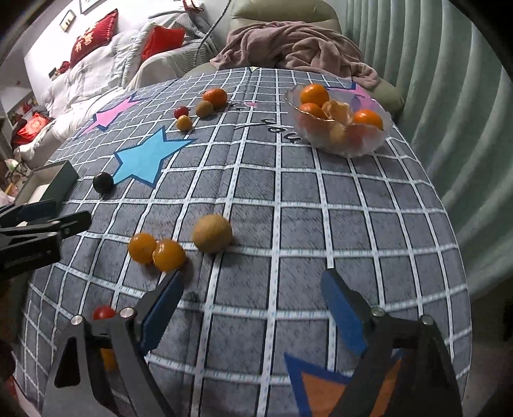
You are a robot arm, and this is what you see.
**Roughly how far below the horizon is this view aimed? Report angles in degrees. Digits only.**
53

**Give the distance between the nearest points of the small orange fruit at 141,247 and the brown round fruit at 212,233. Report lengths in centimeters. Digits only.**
2.9

